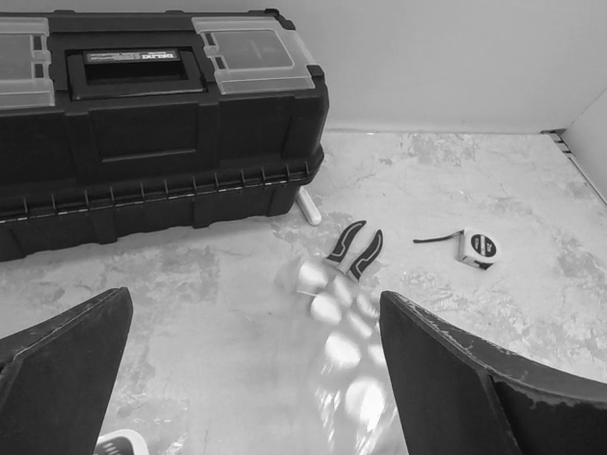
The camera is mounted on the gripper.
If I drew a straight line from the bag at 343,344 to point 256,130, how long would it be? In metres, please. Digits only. 0.265
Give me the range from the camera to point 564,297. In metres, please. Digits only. 0.638
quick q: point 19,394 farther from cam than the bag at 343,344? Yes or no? no
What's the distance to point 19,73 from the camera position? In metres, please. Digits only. 0.358
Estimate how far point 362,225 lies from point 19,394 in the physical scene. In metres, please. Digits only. 0.560
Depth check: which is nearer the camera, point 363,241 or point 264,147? point 264,147
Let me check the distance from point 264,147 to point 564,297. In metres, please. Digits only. 0.500
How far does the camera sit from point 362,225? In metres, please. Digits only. 0.619
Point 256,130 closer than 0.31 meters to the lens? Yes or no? no
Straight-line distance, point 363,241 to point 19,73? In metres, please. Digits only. 0.453
